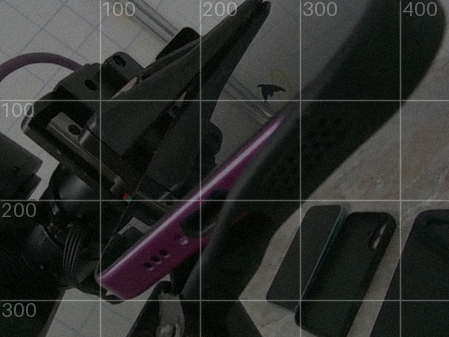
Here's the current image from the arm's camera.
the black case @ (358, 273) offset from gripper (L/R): 17.6 cm right.
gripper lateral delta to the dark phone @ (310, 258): 14.8 cm right.
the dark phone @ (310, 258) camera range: 48.4 cm.
